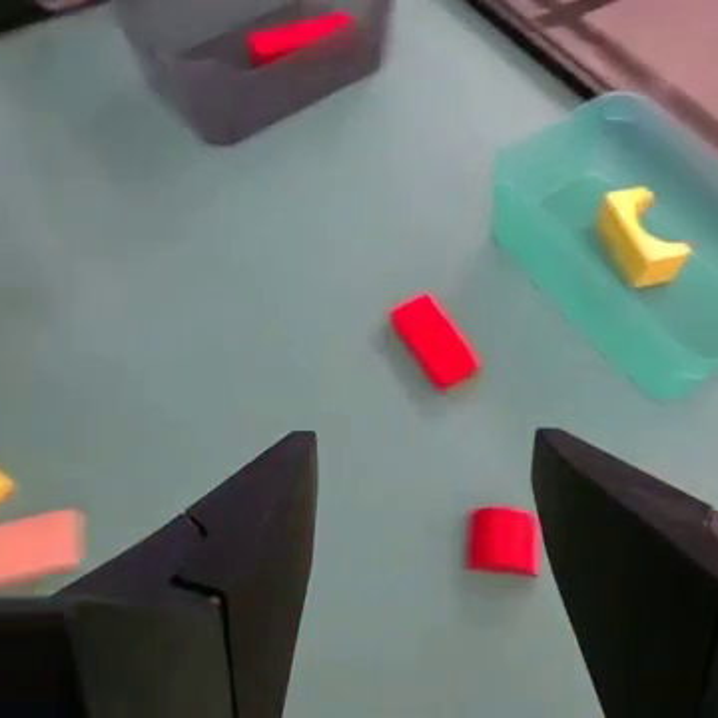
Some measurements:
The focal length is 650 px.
> If only the left half of the picture were kept, would the teal bin at pixel (713, 312) be cropped out?
Options: yes | no
yes
> If the robot's rightward approach in the camera view was meant to end in line with the small red block at pixel (505, 527), which error did it make, stopped short or overshot?
Options: overshot | stopped short
stopped short
> Say the small red block at pixel (505, 527) is blown leftward. Does it drift toward the middle or the edge of the image?
Options: the middle | the edge
the middle
> Which way should a virtual pan shift the view, left or right, so that the teal bin at pixel (713, 312) drifts toward the edge?
Options: left | right
left
